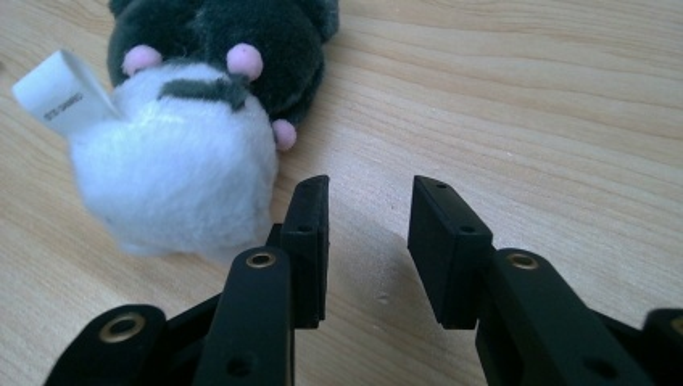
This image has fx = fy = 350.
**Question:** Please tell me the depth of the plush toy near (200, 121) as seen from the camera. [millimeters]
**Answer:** About 84 millimeters from the camera.

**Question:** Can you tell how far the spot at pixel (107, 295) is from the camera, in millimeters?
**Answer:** Roughly 116 millimeters.

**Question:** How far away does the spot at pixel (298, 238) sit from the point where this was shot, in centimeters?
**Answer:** The spot at pixel (298, 238) sits about 7.1 centimeters away.

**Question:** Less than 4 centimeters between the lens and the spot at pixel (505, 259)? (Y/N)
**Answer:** N

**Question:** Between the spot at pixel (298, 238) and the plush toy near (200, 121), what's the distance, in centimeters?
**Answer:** Just about 3.9 centimeters.

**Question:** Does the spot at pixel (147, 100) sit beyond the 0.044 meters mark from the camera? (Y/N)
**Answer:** Y

